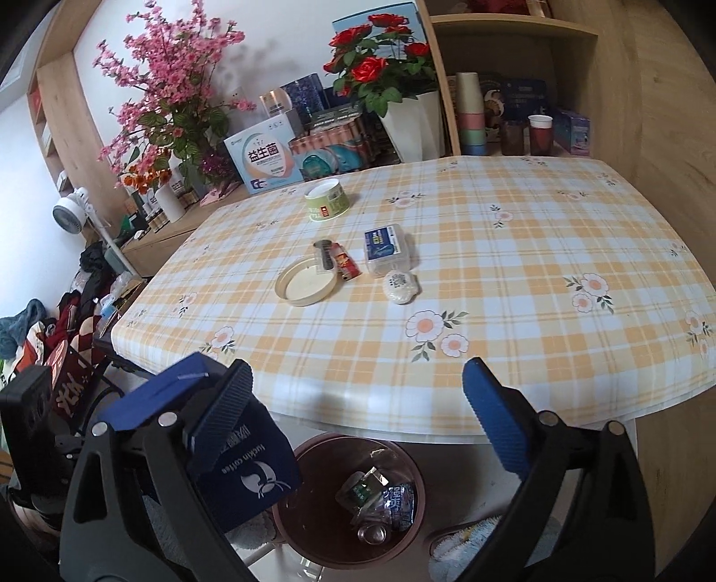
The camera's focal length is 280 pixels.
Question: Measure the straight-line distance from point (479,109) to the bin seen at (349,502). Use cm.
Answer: Around 98.4 centimeters, point to point.

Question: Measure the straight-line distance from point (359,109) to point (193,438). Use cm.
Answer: Around 86.0 centimeters, point to point.

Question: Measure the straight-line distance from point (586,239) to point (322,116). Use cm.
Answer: Around 80.3 centimeters, point to point.

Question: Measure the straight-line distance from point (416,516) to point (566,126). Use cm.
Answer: Around 94.9 centimeters, point to point.

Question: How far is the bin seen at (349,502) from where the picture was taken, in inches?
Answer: 20.0 inches from the camera.

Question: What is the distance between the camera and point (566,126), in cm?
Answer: Looks like 50.4 centimeters.

